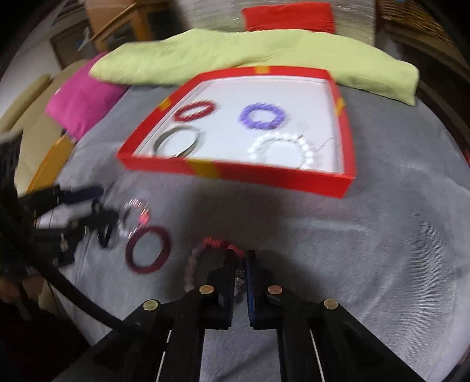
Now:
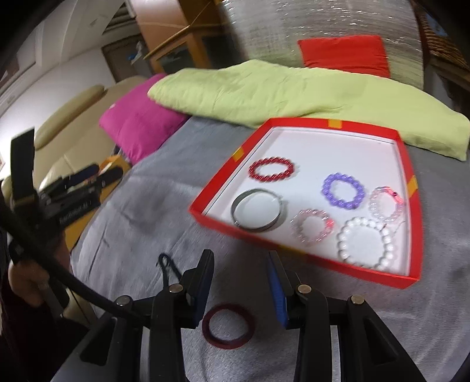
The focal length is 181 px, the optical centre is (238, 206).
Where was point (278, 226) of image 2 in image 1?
[196, 151]
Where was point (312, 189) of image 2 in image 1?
[230, 119]
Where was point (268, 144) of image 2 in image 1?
[195, 95]
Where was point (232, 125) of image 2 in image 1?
[166, 86]
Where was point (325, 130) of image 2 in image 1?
[253, 77]
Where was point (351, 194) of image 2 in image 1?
[270, 118]
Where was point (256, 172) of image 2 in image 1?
[180, 115]
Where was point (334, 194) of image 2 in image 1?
[252, 119]
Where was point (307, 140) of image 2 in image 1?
[233, 86]
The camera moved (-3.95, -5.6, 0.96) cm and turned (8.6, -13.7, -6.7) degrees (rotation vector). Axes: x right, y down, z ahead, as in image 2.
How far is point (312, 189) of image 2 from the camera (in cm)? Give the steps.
Same point in image 1: (230, 119)
Lens distortion: too large to triangulate
Depth ≈ 21.6 cm
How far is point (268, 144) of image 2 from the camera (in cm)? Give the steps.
Same point in image 1: (195, 95)
Lens distortion: too large to triangulate
Depth ≈ 32.0 cm
